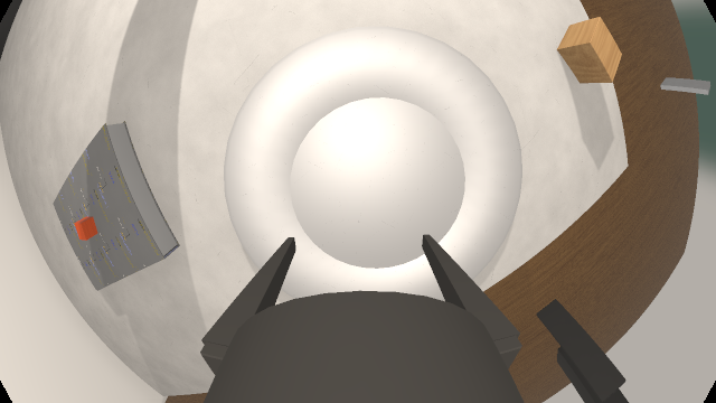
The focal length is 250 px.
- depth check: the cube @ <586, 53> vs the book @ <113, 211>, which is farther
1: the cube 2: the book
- 2
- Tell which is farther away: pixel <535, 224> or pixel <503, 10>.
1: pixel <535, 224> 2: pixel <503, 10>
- 1
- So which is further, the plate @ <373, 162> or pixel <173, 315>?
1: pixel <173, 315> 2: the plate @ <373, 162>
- 1
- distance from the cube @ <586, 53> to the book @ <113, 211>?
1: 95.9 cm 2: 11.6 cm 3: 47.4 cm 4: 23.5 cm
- 3
